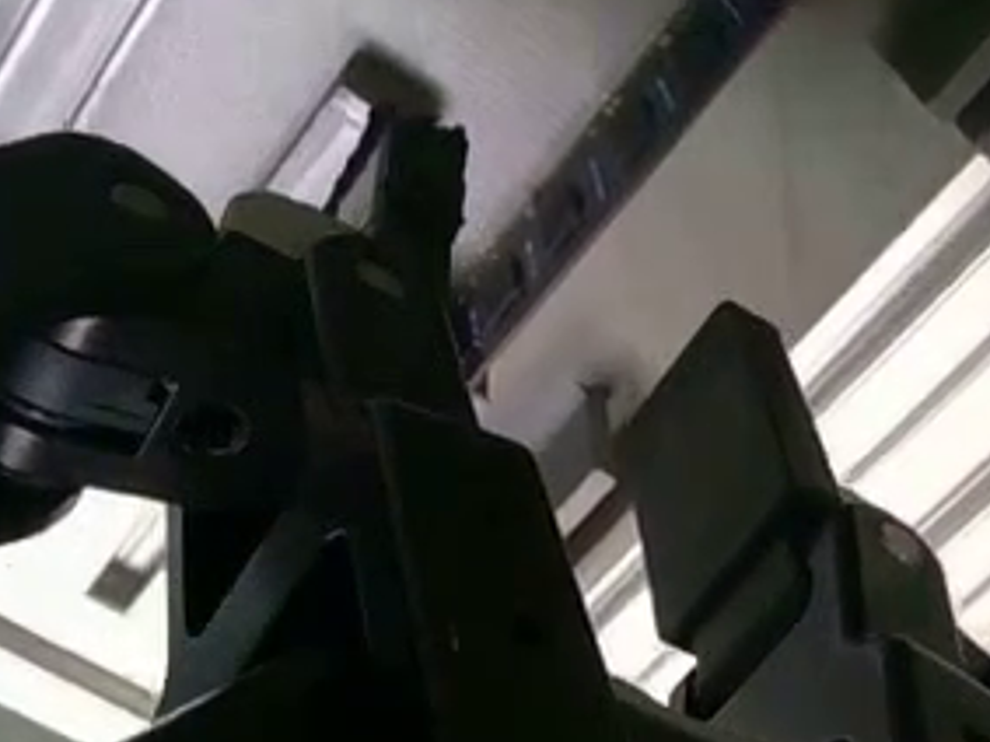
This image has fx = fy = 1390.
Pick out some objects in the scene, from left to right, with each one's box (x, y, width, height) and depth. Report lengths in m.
gray rectangular block: [262, 49, 179, 161], 0.214 m
gray rectangular block: [539, 385, 77, 154], 0.237 m

